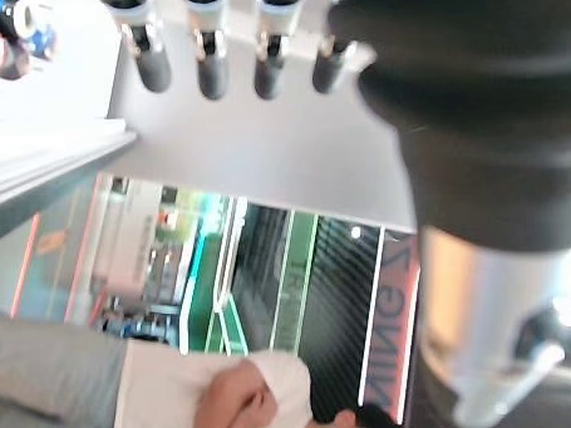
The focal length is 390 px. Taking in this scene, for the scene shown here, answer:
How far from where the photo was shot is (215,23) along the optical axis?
150 mm

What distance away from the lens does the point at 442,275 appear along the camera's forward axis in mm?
88

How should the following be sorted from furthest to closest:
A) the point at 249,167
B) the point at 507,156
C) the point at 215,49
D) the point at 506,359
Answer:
the point at 249,167 → the point at 215,49 → the point at 506,359 → the point at 507,156

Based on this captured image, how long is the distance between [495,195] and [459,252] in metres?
0.016

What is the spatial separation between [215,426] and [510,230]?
0.931m

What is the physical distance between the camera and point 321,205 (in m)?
0.849

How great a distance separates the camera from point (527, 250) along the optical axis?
0.246 feet

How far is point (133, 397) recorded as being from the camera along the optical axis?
0.860 metres

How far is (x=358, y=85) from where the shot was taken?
74mm

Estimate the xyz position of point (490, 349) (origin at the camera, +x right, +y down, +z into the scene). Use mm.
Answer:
(45, 30, 91)

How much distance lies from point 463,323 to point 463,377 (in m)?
0.017

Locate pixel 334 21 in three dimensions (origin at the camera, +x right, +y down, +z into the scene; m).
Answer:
(0.008, -0.032, 0.066)

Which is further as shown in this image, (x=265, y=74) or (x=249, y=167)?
(x=249, y=167)

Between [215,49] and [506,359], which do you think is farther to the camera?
[215,49]

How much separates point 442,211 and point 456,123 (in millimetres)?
20

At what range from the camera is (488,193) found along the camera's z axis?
7.0 centimetres

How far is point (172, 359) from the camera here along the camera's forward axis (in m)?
0.918

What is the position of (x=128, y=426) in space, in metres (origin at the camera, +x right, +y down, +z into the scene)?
(-0.342, 0.462, 0.840)

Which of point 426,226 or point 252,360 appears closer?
point 426,226

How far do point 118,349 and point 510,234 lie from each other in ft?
3.192

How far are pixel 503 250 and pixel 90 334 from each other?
3.225ft

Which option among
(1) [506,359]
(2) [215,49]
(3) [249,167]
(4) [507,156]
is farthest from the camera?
(3) [249,167]

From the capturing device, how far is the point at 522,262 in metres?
0.077
